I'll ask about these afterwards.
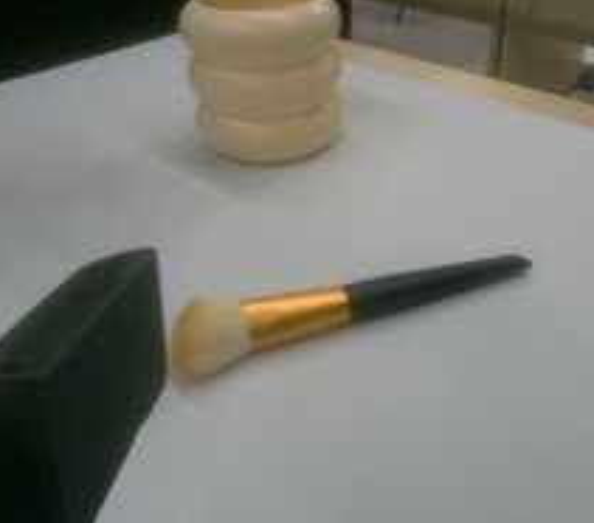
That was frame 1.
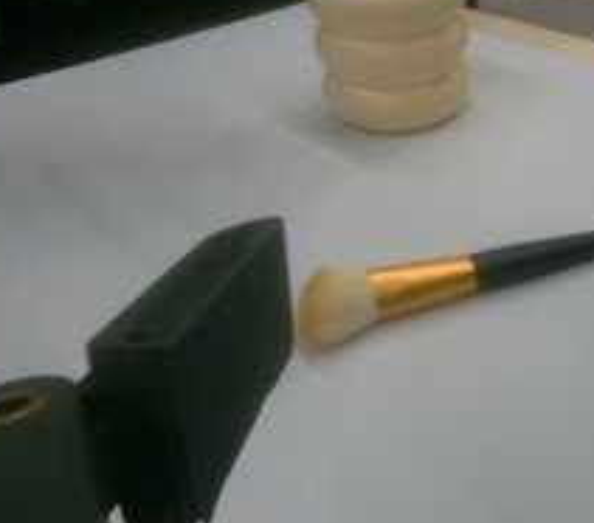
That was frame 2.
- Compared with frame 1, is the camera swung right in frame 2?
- no
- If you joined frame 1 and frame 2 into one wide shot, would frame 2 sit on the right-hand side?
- no
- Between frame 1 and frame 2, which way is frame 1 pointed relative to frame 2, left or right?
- right
